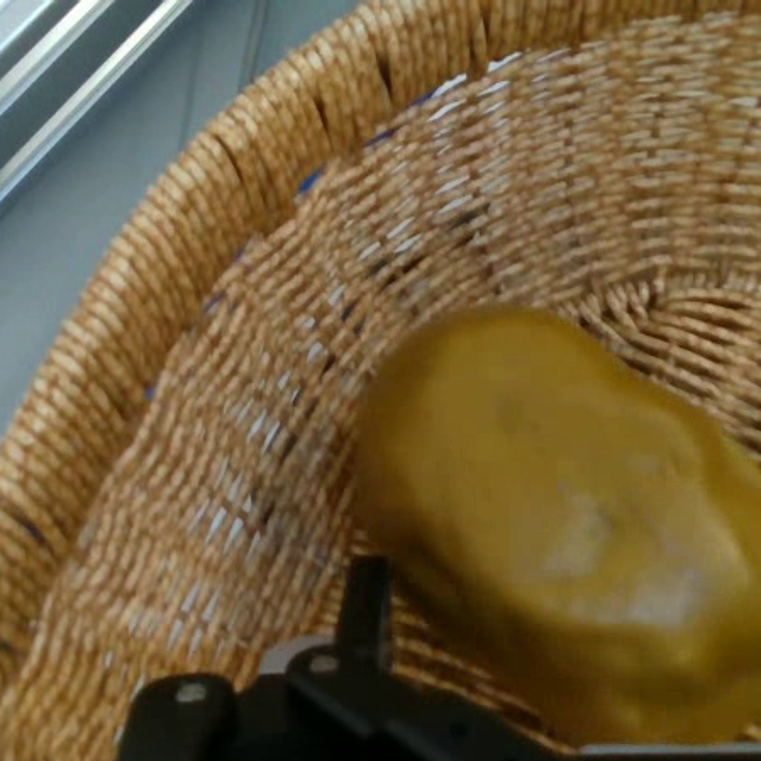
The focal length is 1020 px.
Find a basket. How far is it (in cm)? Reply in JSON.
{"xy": [187, 424], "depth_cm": 19.5}
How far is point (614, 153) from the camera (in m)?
0.232
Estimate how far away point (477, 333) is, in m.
0.190
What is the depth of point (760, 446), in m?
0.228
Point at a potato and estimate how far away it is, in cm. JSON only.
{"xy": [585, 516], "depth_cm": 17.2}
